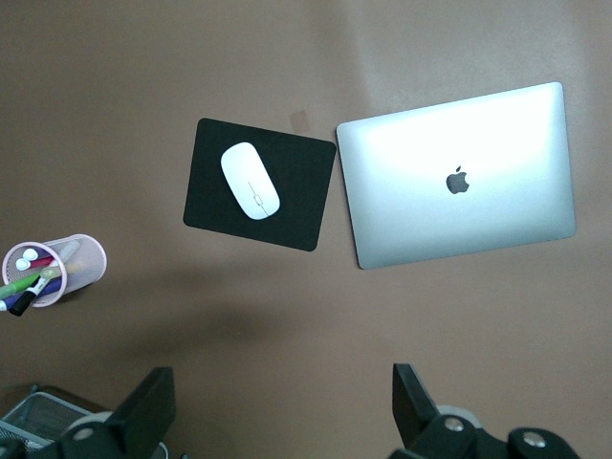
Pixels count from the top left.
Is the target, the silver-grey laptop at (469,176), left or right of where the fingers are?
right
tcp to the silver-grey laptop at (469,176) along the approach axis, how far
0.356 meters
how far is the silver-grey laptop at (469,176) off the gripper line vertically in the hand cam
up 0.110 meters
